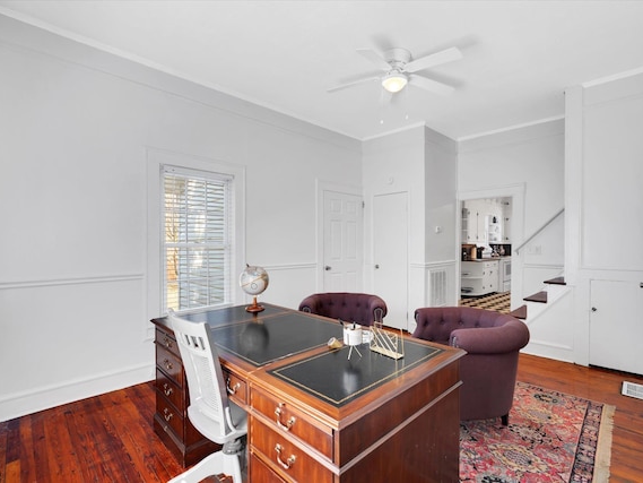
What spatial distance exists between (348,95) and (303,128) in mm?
952

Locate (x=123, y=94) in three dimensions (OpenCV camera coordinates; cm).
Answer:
(-180, -134, 311)

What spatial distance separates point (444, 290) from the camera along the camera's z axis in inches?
205

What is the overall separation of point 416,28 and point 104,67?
2662 mm

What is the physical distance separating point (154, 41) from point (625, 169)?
180 inches

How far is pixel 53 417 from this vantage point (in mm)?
2571

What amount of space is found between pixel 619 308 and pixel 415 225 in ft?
8.00

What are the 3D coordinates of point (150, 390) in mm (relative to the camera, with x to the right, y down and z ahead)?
(-1512, 1325, 3026)

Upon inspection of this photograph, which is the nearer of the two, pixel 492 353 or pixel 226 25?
pixel 492 353

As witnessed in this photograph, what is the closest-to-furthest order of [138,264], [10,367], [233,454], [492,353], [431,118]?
[233,454]
[492,353]
[10,367]
[138,264]
[431,118]

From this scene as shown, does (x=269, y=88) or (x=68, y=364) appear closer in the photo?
(x=68, y=364)

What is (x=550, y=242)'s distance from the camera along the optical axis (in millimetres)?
4603

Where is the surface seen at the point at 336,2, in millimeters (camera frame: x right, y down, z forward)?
(105, -1659, 2340)

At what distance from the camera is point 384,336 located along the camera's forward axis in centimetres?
181

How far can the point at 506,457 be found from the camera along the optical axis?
81.0 inches

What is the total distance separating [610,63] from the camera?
10.2 ft

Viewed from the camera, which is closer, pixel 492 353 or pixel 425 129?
pixel 492 353

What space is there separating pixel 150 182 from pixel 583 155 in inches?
175

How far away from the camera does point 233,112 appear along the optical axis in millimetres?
3868

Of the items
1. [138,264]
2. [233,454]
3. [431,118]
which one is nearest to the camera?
[233,454]

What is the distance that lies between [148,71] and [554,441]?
4.46 metres

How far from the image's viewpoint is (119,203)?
3.07 metres

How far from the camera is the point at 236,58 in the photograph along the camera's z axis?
310 centimetres
